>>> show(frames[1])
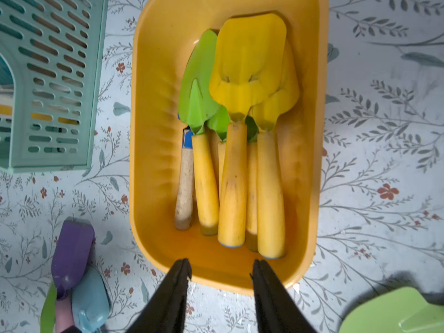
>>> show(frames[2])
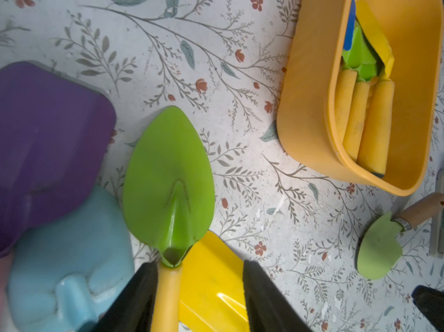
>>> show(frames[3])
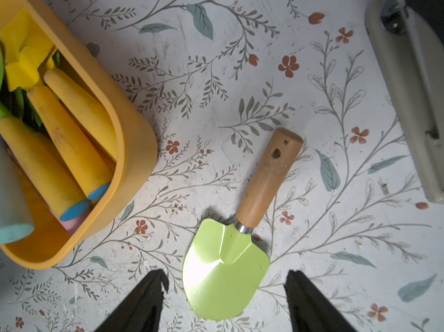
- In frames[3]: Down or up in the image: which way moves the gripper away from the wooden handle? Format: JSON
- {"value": "down"}
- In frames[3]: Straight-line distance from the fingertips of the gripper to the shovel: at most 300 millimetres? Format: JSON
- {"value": true}
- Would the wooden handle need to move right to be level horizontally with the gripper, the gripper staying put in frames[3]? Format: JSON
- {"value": false}
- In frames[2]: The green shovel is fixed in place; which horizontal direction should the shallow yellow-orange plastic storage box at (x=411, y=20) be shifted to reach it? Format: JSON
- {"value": "left"}
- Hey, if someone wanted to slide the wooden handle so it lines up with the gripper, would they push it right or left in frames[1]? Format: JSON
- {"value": "left"}
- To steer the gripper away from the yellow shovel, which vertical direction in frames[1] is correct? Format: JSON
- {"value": "down"}
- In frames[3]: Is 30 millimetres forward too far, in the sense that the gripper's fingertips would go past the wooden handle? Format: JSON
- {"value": false}
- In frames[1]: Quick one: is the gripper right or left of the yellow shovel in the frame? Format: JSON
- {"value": "left"}
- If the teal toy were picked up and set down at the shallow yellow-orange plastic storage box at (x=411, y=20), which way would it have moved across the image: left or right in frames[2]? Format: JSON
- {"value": "right"}
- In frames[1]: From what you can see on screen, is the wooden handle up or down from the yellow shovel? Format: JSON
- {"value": "down"}
